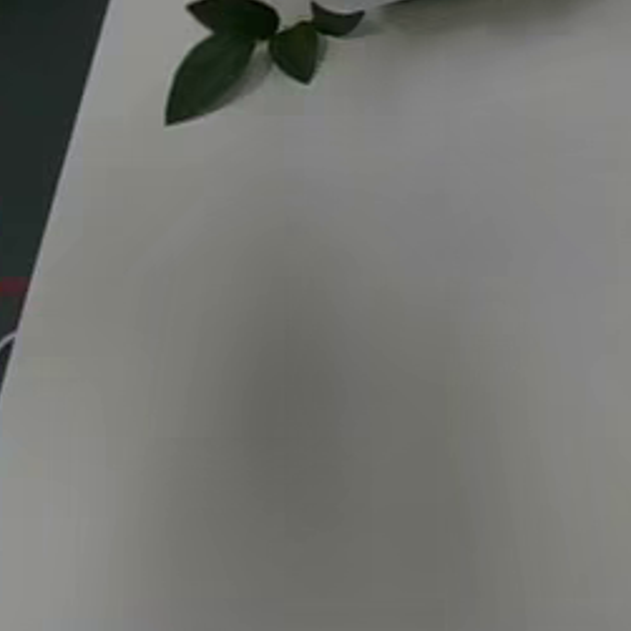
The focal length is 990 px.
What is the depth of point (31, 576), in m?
0.43
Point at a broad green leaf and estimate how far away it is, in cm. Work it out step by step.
Pixel: (209, 71)
Edge pixels: (166, 116), (246, 36)
Size in pixels = √((246 − 166)² + (116 − 36)²) = 113 px
Real size ≈ 7.2 cm
Depth = focal length × real size ÷ size in pixels = 990 × 7.2 ÷ 113 = 63.1 cm
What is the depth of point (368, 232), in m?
0.49
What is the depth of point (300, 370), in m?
0.45
